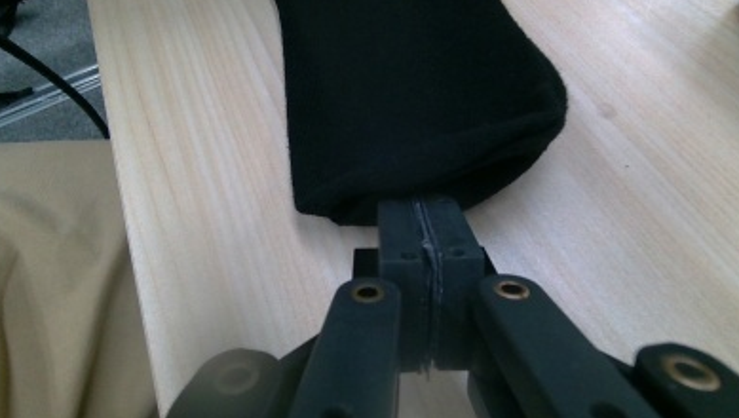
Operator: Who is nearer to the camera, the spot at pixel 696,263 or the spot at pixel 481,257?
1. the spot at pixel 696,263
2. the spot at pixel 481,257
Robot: 2
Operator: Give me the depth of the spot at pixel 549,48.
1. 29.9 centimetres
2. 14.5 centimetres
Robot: 2
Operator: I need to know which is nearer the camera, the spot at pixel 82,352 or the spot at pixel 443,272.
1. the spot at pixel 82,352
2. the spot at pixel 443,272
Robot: 2
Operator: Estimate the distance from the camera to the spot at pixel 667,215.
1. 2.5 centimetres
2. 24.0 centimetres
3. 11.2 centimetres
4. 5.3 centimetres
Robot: 3
